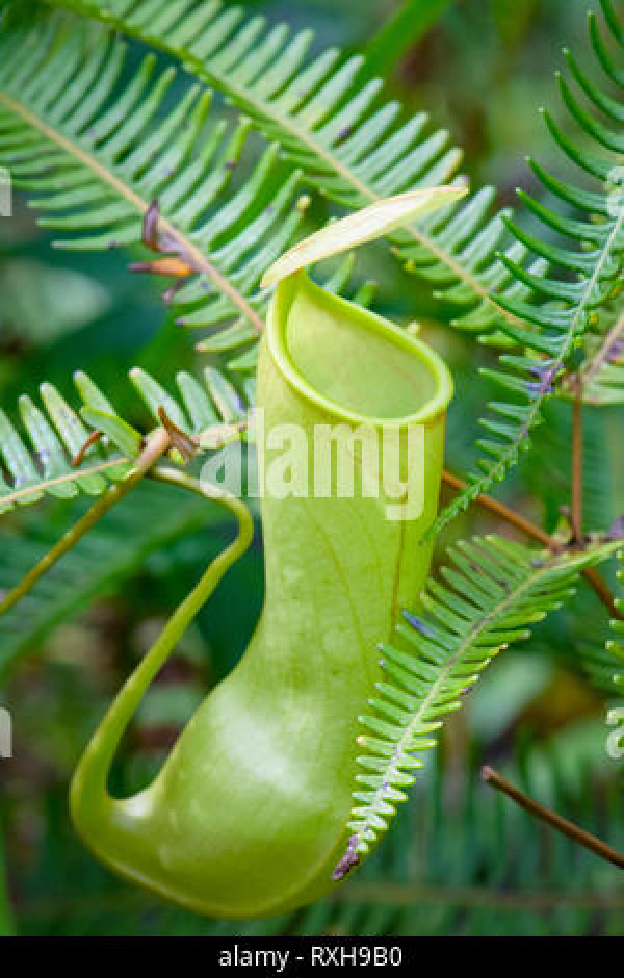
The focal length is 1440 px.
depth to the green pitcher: 27 cm
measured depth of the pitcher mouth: 29 cm
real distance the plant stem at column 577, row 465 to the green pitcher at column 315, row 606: 8 cm
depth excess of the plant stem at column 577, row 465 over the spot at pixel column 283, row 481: 5 cm
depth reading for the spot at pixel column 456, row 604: 27 cm
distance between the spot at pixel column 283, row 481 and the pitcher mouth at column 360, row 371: 3 cm
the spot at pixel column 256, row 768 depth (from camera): 27 cm
